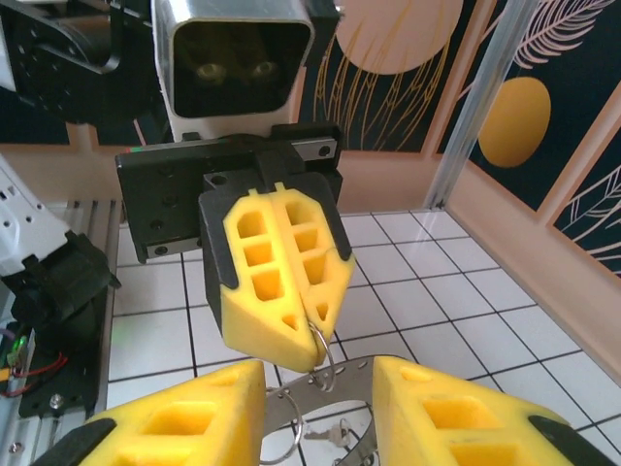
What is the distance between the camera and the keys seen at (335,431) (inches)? Around 17.5 in
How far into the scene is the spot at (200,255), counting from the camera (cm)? Around 64.2 cm
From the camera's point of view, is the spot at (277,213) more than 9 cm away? Yes
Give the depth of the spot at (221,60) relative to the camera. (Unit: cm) Around 11.9 cm
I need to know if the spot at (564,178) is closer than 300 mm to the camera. No
